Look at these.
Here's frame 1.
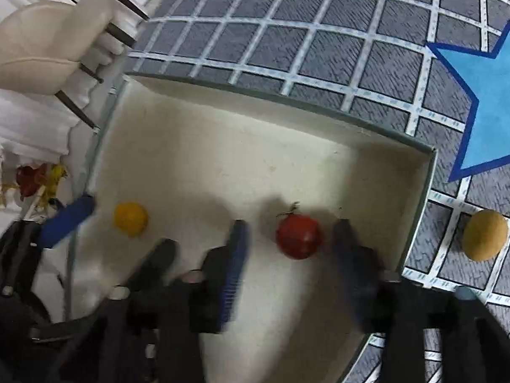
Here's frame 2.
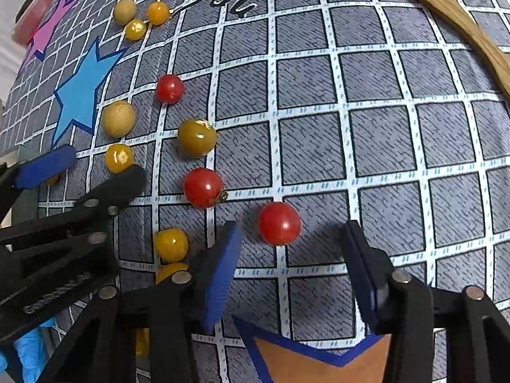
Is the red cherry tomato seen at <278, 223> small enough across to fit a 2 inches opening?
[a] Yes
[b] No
a

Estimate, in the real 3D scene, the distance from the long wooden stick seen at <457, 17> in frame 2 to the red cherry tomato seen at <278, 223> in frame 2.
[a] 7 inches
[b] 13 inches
a

